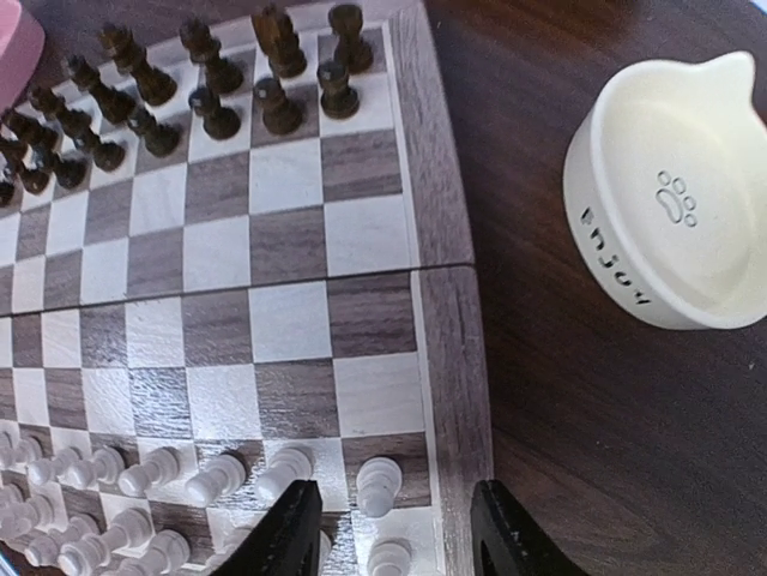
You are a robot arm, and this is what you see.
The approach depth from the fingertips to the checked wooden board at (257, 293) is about 7.3 centimeters.
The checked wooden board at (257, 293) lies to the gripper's left.
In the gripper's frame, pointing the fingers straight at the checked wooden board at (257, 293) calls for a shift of 5.2 centimeters to the left and 2.4 centimeters up.
